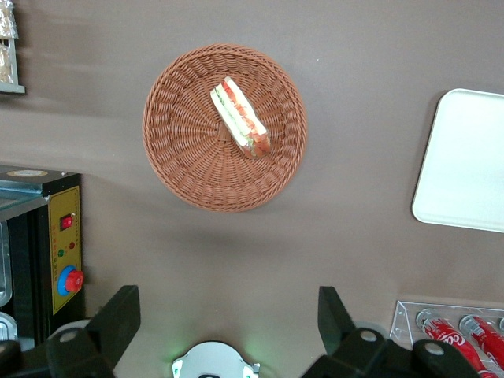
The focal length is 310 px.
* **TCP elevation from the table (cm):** 46
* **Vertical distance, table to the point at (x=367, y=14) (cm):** 0
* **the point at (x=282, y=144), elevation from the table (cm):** 2
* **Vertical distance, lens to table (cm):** 61
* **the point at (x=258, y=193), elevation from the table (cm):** 4
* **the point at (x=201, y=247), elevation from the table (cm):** 0
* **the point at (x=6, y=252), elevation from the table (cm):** 12
